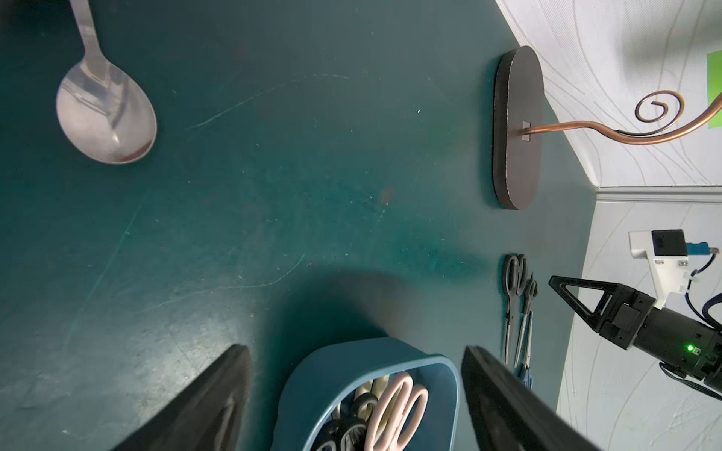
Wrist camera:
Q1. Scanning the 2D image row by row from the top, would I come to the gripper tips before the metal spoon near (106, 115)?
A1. No.

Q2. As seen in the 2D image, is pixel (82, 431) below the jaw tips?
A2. Yes.

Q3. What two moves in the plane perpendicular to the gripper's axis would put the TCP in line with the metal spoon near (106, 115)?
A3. Move 11.8cm to the left and 7.6cm up.

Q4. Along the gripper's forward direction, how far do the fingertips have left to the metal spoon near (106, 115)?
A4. 6.4cm forward.

